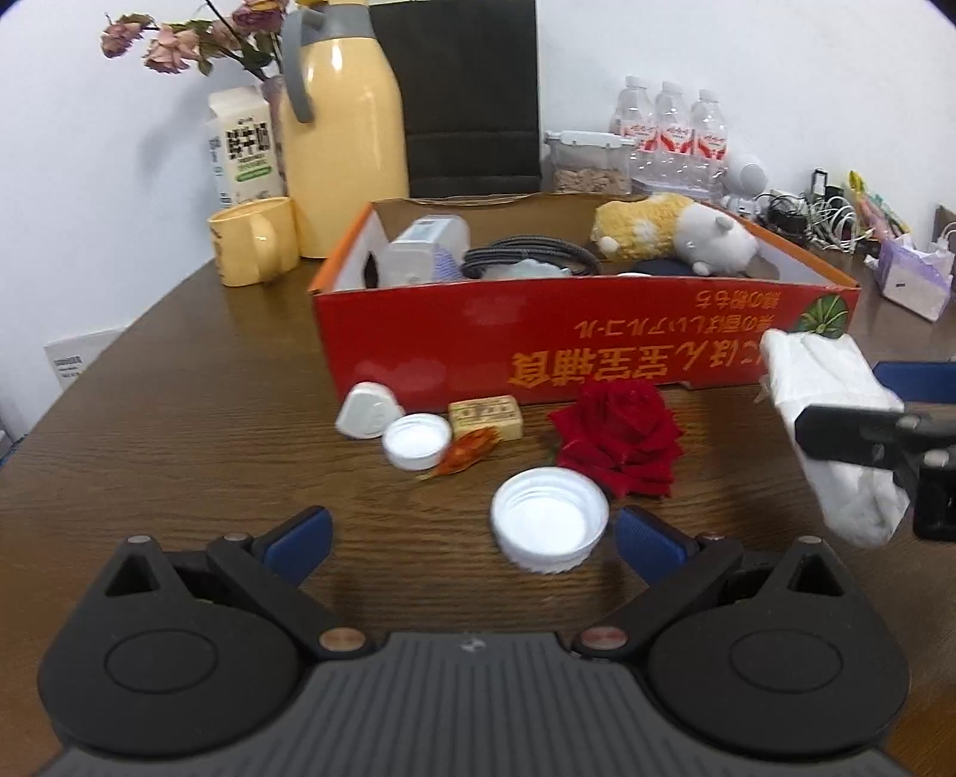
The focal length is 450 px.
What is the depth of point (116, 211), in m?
0.60
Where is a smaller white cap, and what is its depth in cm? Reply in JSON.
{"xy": [416, 440], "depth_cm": 19.6}
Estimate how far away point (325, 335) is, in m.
0.19
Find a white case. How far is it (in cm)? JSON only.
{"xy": [366, 410], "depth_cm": 20.1}
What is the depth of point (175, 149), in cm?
55.9
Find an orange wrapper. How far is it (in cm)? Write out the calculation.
Pixel: (469, 455)
Opposite edges: (424, 477), (498, 431)
Size in pixels = sqrt((498 - 424)^2 + (477 - 431)^2) = 87 px
Actual size: about 3.8 cm
Distance from the camera = focal length * actual size / size in pixels = 450 * 3.8 / 87 = 19.7 cm
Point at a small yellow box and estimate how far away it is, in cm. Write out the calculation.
Pixel: (486, 416)
Opposite edges: (451, 424), (522, 416)
Size in pixels = sqrt((522 - 451)^2 + (424 - 416)^2) = 71 px
Actual size: about 3.3 cm
Distance from the camera = focal length * actual size / size in pixels = 450 * 3.3 / 71 = 20.9 cm
